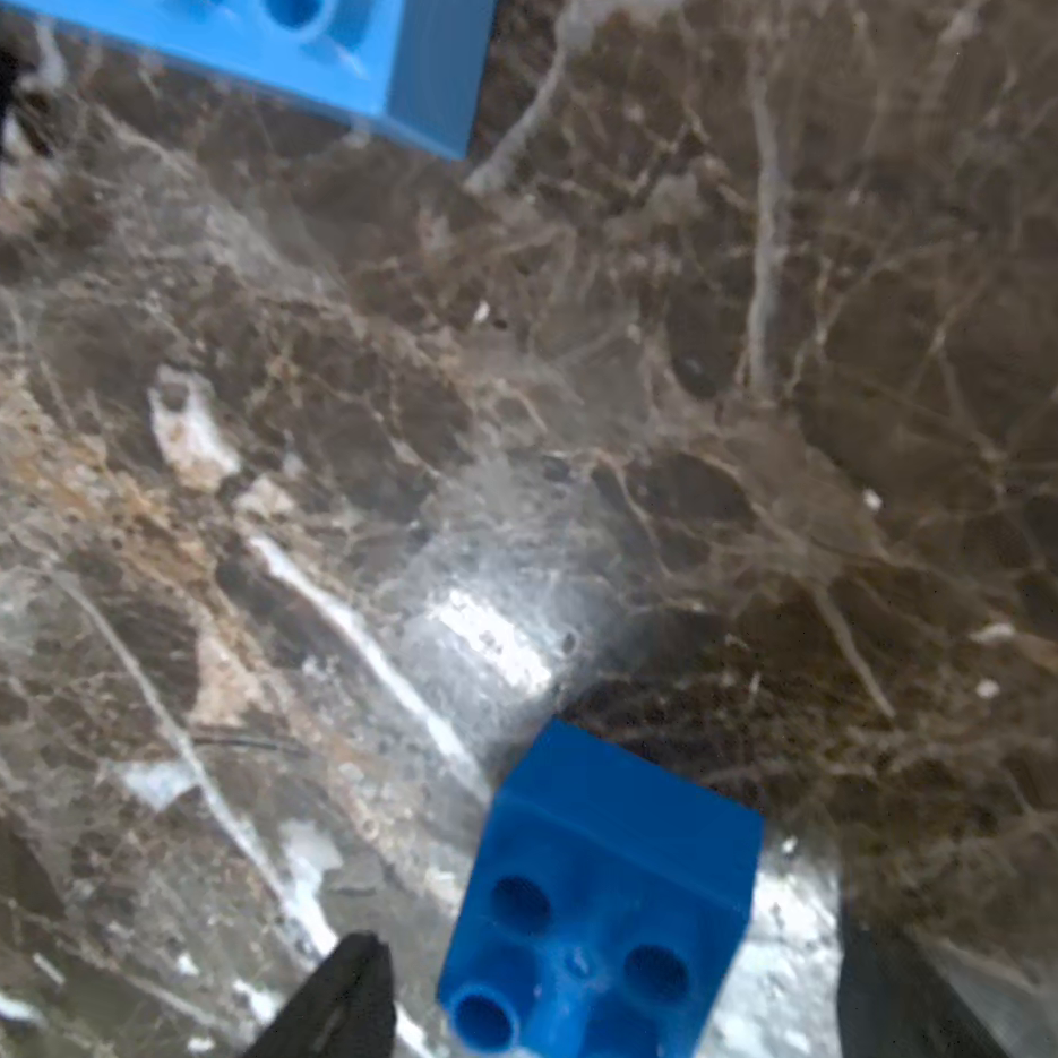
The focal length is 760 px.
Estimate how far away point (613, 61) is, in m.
0.09
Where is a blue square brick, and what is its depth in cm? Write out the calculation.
Pixel: (604, 914)
Opposite edges: (471, 875), (722, 979)
Span in pixels = sqrt((722 - 471)^2 + (979 - 875)^2) = 272 px
Physical span ≈ 3.0 cm
Depth = focal length * physical span / span in pixels = 760 * 3.0 / 272 = 8.4 cm
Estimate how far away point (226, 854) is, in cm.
12.6
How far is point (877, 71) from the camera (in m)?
0.08
